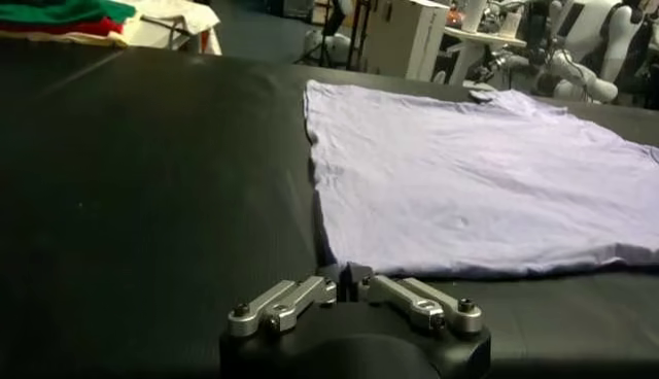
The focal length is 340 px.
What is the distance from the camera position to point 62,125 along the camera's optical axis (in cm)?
35.0

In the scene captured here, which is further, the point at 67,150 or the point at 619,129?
the point at 619,129

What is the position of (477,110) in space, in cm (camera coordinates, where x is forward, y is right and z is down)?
(57.2, 25.1, -13.6)

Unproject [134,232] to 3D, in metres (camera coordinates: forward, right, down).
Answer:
(0.243, -0.141, 0.030)

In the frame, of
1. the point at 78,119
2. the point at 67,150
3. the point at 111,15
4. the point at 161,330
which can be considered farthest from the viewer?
the point at 111,15

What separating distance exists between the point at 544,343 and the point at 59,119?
19.01 inches

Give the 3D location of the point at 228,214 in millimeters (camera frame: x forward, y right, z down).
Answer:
(274, -82, 19)

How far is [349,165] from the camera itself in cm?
36.6

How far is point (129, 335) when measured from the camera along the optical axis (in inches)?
7.17

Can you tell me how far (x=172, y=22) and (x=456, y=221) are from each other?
817 millimetres

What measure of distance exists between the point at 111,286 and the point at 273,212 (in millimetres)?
124

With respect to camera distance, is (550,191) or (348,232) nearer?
(348,232)

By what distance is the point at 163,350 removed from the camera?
7.02 inches

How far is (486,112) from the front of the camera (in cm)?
57.1

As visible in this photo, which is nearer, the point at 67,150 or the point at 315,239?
the point at 315,239

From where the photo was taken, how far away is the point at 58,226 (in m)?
0.237

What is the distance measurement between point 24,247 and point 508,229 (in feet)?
1.240

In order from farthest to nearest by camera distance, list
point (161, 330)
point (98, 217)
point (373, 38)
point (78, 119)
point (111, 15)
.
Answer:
point (373, 38)
point (111, 15)
point (78, 119)
point (98, 217)
point (161, 330)

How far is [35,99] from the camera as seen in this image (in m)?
0.388

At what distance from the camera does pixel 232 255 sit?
0.785ft

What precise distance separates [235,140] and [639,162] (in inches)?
22.67

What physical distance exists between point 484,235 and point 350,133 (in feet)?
0.670

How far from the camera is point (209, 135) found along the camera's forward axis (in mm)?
378
